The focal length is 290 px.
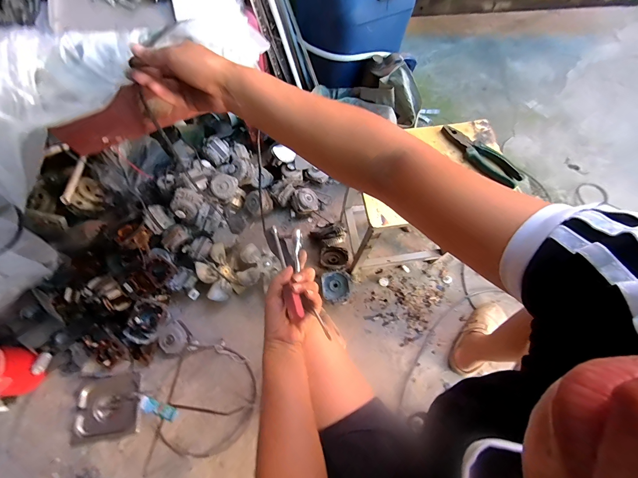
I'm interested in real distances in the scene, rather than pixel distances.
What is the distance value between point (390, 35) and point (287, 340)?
1088 millimetres

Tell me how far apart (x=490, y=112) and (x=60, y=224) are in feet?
5.908

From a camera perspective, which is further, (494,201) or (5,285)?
(5,285)

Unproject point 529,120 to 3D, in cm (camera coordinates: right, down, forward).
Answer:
(95.8, -54.1, 132.9)

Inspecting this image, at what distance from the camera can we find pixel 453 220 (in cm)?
25.8

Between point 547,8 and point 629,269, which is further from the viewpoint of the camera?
point 547,8

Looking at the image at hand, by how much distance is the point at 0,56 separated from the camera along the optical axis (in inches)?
14.63

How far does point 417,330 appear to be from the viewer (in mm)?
921

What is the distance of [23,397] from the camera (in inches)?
33.95

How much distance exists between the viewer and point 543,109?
1338 millimetres

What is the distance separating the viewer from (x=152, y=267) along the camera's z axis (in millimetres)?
913

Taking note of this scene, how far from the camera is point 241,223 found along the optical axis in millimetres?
1056

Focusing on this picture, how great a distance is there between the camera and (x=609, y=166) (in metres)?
1.206

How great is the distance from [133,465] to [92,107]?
880 millimetres

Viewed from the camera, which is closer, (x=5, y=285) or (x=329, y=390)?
(x=329, y=390)

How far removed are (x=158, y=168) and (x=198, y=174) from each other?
0.244 meters

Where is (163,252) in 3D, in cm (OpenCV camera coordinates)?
(-50.5, 4.3, 94.8)

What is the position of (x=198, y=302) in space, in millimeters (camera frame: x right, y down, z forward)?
(-397, 211, 965)

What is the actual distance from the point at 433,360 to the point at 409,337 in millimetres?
91

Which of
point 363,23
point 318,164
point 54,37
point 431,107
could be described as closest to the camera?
point 318,164

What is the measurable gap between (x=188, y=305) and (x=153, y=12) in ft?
2.588

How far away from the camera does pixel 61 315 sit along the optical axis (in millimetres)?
894

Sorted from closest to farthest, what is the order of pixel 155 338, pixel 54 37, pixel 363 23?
1. pixel 54 37
2. pixel 155 338
3. pixel 363 23
